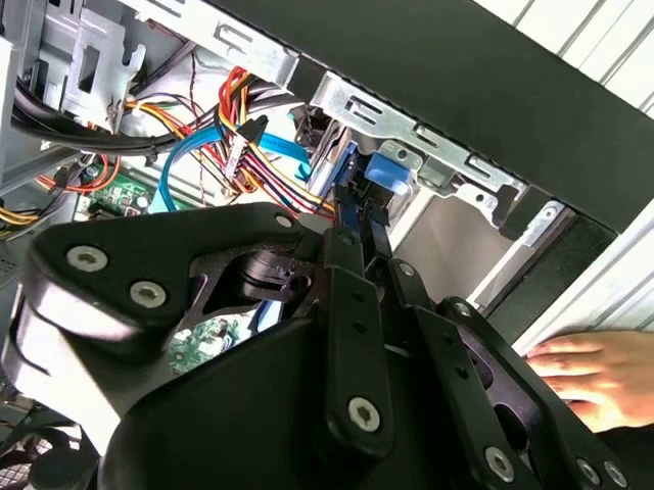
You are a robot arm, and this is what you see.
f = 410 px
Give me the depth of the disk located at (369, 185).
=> 16.9 cm from the camera.
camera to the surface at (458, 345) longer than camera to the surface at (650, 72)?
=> no
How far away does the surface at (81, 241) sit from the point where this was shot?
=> The camera is 7.1 cm from the surface at (81, 241).
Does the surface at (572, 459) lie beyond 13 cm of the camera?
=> no
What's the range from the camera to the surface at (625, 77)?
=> Estimated at 29.4 cm.
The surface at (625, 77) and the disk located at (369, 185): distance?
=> Looks like 25.8 cm.
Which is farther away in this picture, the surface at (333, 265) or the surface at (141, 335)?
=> The surface at (333, 265).
